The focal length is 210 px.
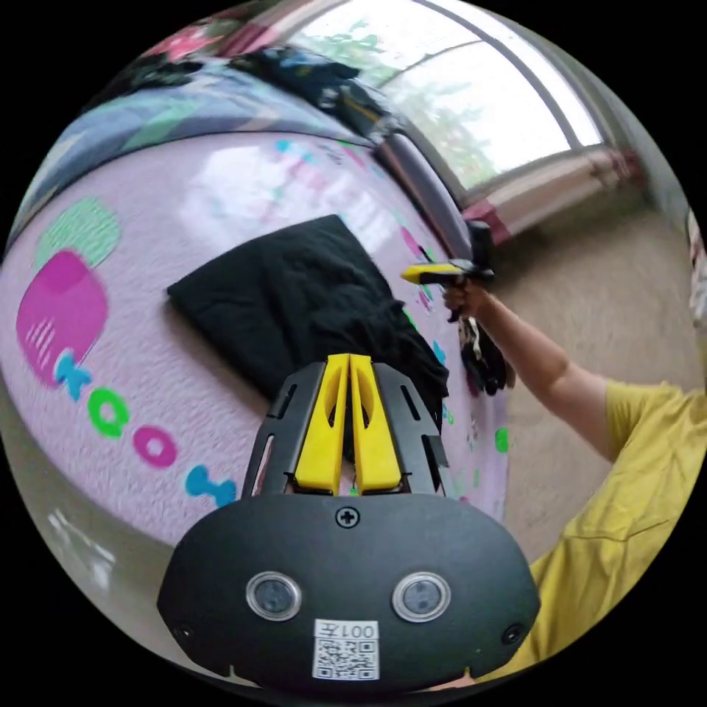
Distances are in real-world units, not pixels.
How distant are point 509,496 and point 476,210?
1958mm

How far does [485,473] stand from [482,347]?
57.0 cm

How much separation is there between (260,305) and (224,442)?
15.5 centimetres

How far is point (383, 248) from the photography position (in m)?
0.542

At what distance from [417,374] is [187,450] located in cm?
41.0

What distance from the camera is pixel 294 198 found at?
13.22 inches

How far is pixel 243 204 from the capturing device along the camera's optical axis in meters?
0.248

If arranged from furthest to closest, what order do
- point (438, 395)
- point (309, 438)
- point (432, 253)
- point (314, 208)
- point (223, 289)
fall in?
point (432, 253), point (438, 395), point (314, 208), point (223, 289), point (309, 438)

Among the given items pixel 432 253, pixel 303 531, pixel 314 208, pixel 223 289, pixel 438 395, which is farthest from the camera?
pixel 432 253

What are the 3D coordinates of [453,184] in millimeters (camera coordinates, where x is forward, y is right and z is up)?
(1329, 868, 1552)

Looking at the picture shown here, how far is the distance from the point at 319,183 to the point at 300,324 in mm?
440

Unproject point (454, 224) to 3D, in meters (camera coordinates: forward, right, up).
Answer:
(1.113, 0.649, 0.884)

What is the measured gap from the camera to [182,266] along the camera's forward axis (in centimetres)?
17.1

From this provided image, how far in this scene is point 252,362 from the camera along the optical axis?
20.2 centimetres

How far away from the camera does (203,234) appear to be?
19.6cm

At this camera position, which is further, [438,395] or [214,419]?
[438,395]

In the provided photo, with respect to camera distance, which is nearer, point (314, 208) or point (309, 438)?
point (309, 438)

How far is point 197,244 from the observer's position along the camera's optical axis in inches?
7.43

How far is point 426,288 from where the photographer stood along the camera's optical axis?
28.11 inches

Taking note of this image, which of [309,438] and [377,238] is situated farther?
[377,238]

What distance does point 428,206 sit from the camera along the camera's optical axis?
42.61 inches

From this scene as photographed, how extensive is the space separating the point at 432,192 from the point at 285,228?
125.9 centimetres

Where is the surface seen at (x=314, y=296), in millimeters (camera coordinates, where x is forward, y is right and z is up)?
(293, -60, 92)
